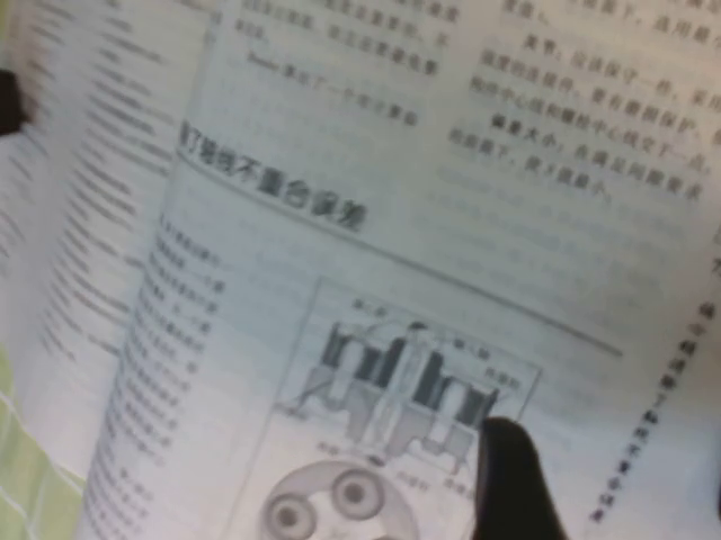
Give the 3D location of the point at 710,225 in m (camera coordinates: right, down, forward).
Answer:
(0.064, -0.011, 0.124)

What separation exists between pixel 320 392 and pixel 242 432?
0.028m

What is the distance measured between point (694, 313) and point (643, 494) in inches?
1.42

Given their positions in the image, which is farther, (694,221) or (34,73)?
(34,73)

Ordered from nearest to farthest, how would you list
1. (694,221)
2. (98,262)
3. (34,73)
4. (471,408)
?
(694,221)
(471,408)
(98,262)
(34,73)

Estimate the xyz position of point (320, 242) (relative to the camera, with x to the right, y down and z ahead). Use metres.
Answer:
(-0.009, -0.010, 0.162)

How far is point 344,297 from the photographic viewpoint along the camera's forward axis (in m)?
0.159

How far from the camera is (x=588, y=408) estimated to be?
0.446 ft

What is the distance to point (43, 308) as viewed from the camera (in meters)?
0.253

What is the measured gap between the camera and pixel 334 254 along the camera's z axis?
0.524ft

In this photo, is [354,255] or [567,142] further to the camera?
[354,255]

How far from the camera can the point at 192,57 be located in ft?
0.644

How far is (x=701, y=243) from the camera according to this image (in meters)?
0.125

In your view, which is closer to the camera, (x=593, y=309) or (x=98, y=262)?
(x=593, y=309)

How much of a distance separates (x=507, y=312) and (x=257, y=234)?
67 mm

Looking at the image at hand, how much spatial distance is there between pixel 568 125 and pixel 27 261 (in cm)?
22.2

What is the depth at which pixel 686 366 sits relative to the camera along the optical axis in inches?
5.00

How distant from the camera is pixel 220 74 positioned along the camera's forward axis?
0.598ft

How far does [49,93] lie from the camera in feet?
0.866

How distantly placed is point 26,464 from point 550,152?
0.282 metres

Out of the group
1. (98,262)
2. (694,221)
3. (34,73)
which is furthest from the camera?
(34,73)

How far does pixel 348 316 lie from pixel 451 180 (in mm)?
39

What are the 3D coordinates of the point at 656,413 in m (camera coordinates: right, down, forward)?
(0.056, 0.024, 0.130)
